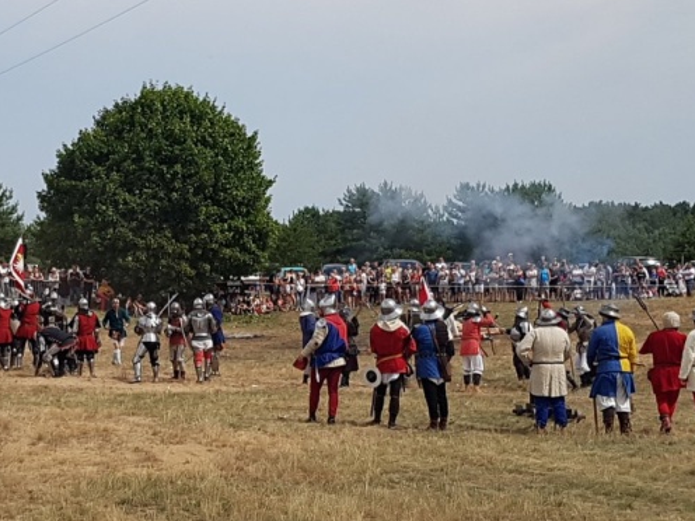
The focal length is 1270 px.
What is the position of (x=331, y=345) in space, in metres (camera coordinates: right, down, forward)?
(-0.24, 1.27, 19.05)

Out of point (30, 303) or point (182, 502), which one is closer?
point (182, 502)

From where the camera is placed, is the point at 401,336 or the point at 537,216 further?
the point at 537,216

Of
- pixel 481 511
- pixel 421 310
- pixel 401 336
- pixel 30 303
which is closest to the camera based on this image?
pixel 481 511

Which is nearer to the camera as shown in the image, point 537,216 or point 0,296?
point 0,296

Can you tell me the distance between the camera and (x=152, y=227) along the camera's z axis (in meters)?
43.6

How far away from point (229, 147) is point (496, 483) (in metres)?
33.7

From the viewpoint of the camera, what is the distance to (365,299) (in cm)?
4310

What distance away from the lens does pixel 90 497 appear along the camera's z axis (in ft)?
41.3

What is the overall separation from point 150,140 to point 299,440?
30.1m

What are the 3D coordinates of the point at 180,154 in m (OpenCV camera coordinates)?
(-5.93, -3.75, 44.71)

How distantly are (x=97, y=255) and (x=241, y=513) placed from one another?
3322 centimetres

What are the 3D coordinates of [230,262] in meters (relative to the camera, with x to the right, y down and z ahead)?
(-4.09, 0.07, 44.28)

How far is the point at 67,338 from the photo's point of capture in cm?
2720

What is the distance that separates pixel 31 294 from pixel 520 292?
2034cm

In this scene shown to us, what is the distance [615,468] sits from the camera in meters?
14.5

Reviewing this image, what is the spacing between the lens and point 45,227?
48147mm

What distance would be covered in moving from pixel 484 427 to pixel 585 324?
5.89 metres

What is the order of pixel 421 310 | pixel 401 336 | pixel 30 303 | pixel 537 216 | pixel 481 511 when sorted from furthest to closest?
pixel 537 216 → pixel 30 303 → pixel 421 310 → pixel 401 336 → pixel 481 511

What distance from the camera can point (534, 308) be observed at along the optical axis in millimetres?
42079

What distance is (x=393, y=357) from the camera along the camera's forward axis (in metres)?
18.5

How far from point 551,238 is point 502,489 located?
45.7 meters

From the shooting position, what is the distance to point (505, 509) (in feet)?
39.4
